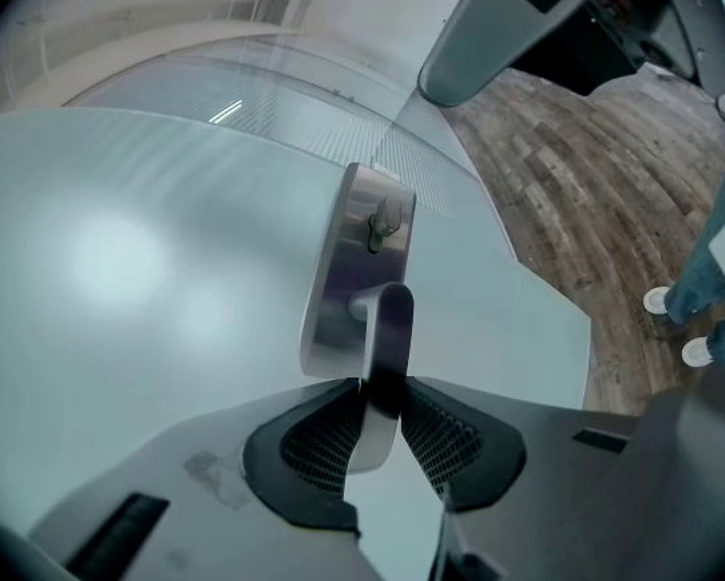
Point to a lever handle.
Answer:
(391, 334)

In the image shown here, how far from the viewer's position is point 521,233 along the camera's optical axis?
3.004 feet

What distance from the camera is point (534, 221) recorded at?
849 millimetres

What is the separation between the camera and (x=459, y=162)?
121.6 centimetres

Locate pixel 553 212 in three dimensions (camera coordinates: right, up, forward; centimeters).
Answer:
(97.9, 39.6, 75.1)

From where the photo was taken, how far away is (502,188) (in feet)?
3.524

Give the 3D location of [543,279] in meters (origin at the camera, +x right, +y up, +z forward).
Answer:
(0.866, 0.046, 0.764)

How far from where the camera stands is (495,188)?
3.690ft

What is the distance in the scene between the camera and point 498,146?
3.730 feet

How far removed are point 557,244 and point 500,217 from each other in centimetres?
42.1

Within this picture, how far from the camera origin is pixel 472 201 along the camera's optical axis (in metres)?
0.985

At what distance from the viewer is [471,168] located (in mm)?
1301

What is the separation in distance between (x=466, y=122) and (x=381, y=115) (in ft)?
4.116

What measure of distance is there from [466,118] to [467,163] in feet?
2.826
